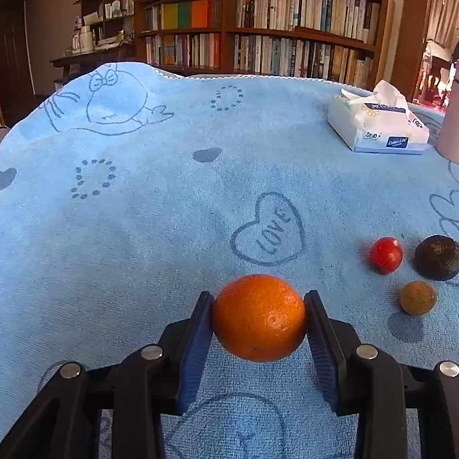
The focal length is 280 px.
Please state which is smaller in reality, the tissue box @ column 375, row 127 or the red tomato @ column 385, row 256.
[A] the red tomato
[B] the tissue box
A
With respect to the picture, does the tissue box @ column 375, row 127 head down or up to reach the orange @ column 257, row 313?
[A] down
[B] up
A
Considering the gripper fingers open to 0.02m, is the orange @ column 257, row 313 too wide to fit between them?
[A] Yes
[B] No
A
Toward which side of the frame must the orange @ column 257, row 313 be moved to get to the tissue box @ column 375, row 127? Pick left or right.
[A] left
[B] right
B
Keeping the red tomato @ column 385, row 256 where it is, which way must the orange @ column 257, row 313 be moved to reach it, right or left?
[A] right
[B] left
A
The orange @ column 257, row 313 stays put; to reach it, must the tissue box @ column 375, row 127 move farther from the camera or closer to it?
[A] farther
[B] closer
B
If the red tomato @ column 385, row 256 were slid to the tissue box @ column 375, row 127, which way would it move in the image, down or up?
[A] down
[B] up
B
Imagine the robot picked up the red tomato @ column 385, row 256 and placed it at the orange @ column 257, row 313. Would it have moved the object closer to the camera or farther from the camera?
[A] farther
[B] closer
B
